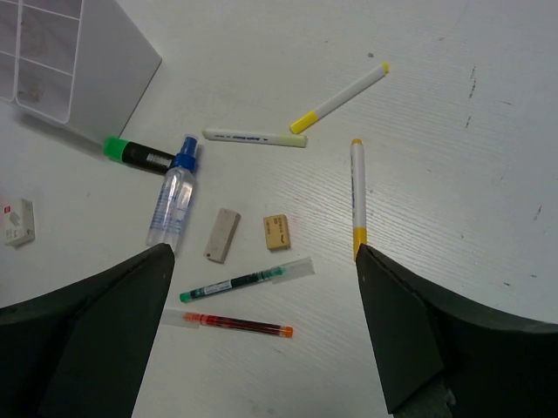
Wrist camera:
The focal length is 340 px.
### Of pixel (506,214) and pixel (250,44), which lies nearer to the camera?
pixel (506,214)

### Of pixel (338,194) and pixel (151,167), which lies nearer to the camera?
pixel (338,194)

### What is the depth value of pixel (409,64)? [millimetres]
359 millimetres

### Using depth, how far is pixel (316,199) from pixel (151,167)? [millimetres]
198 millimetres

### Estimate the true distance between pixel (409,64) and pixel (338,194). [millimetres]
160 millimetres

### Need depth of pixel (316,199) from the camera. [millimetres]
348 millimetres

